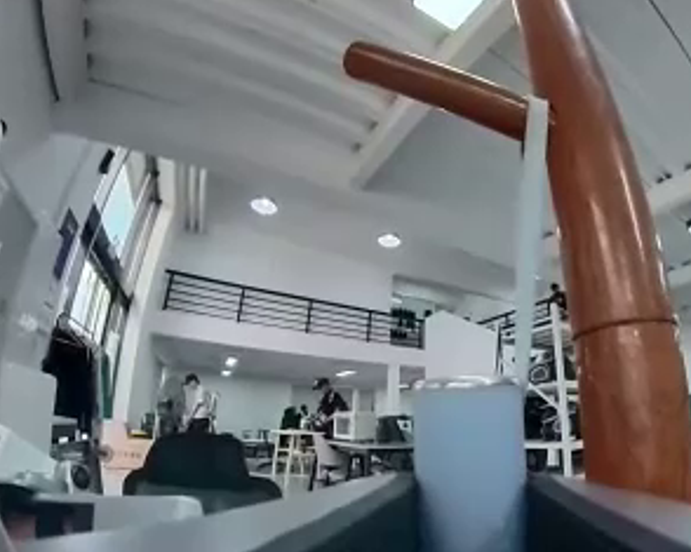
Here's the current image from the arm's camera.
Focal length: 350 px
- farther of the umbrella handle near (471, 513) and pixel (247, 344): pixel (247, 344)
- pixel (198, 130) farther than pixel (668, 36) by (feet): 4
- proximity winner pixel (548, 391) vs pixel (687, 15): pixel (687, 15)
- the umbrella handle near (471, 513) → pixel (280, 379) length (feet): 21
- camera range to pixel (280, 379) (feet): 20
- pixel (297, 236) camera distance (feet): 20
